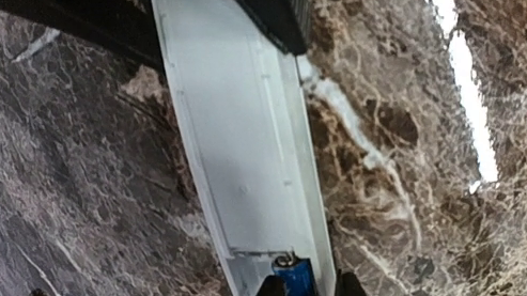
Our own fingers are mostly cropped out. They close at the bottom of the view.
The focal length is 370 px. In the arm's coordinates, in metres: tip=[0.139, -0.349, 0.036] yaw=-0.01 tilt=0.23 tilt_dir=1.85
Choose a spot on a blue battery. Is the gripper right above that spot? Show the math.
Blue battery: at (294, 269)
Going straight down, the gripper lands at: (315, 243)
Error right in the picture ≈ -0.004 m
Error up in the picture ≈ 0.008 m (measured parallel to the ground, though from here the point appears below the landing spot)
Picture right, in the arm's axes = (cos(yaw), sin(yaw)) = (cos(-0.01), sin(-0.01)) = (1.000, -0.010)
Picture up, in the arm's axes = (-sin(yaw), cos(yaw)) = (0.010, 1.000)
Move = error right × picture right + error up × picture up = -0.004 × (1.000, -0.010) + 0.008 × (0.010, 1.000) = (-0.004, 0.008) m
Goal = tip + move = (0.139, -0.349) + (-0.004, 0.008) = (0.135, -0.341) m
Distance to move = √((-0.004)² + 0.008²) = 0.009 m
Lined up (within 0.02 m)? 0.009 < 0.02, so yes
